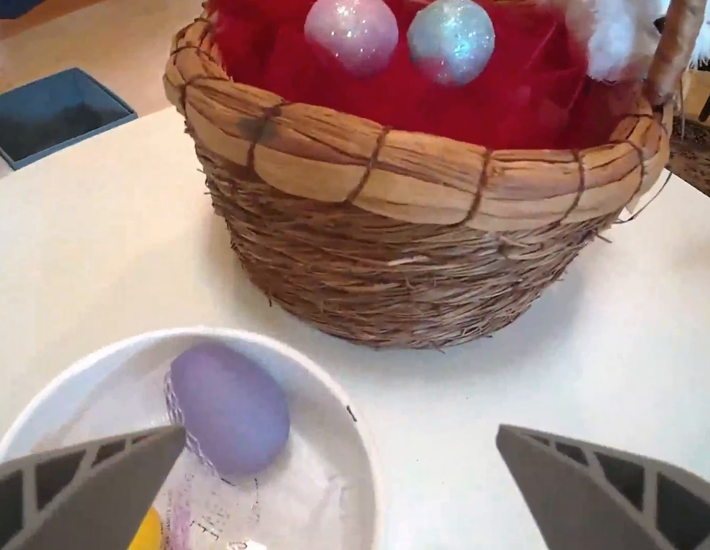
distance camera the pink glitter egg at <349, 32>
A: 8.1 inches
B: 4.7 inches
A
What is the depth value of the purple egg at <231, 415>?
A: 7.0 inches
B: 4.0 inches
A
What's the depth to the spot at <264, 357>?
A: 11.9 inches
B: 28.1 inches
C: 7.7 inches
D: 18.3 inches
C
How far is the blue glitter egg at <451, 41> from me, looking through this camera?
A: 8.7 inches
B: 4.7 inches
A
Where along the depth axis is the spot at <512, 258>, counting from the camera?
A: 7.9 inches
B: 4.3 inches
A
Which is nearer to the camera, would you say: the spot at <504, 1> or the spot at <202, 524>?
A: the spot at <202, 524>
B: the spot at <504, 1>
A
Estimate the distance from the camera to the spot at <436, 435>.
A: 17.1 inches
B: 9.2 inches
B
